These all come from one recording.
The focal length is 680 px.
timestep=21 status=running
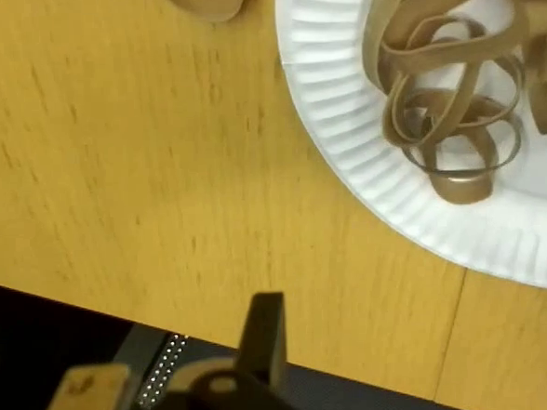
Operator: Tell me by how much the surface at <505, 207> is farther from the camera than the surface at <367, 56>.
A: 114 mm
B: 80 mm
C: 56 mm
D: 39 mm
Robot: D: 39 mm
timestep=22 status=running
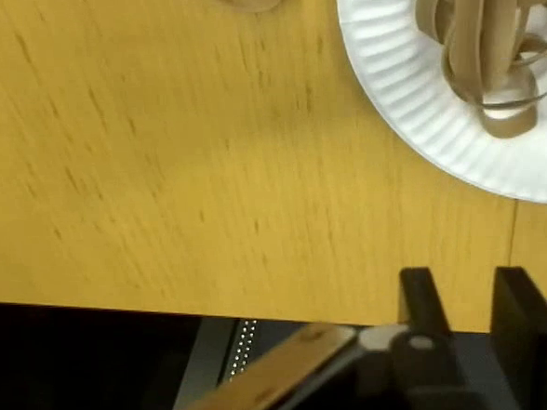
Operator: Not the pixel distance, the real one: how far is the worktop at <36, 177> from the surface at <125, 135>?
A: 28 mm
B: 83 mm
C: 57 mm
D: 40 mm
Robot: B: 83 mm
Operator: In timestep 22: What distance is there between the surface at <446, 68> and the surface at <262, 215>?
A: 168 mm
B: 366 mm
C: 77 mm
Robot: A: 168 mm
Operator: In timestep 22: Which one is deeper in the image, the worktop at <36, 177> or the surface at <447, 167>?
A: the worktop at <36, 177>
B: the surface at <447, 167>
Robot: A: the worktop at <36, 177>
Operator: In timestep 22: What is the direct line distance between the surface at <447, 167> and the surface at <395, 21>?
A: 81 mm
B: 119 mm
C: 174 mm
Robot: A: 81 mm
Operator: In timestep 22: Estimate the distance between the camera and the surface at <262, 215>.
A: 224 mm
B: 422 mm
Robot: B: 422 mm
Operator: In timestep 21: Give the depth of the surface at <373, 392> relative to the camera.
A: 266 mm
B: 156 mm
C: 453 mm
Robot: C: 453 mm
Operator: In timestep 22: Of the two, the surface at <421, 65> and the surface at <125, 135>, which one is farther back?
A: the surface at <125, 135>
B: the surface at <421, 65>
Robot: A: the surface at <125, 135>
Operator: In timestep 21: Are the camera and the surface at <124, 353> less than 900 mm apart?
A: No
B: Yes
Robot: B: Yes
